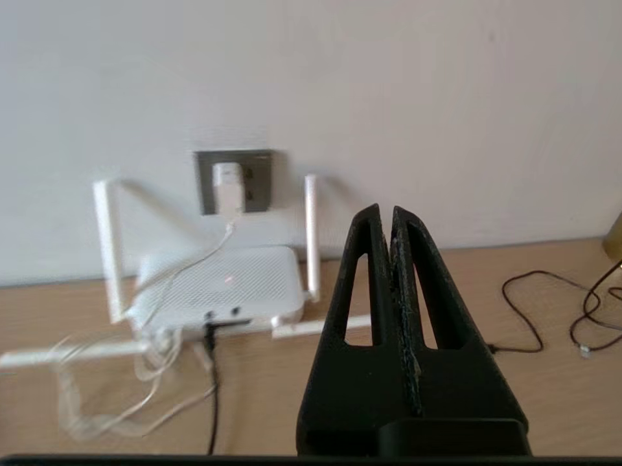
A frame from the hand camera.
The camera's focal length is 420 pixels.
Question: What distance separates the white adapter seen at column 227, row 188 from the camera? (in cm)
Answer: 48.1 cm or so.

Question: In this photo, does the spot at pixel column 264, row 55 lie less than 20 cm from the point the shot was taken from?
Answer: No

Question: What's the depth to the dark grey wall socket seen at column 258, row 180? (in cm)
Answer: About 52.2 cm from the camera.

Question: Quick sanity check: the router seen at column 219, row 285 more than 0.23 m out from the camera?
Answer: Yes

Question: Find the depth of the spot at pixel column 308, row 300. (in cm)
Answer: Somewhere near 56.3 cm.

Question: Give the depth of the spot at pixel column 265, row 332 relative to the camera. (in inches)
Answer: I'd say 20.9 in.

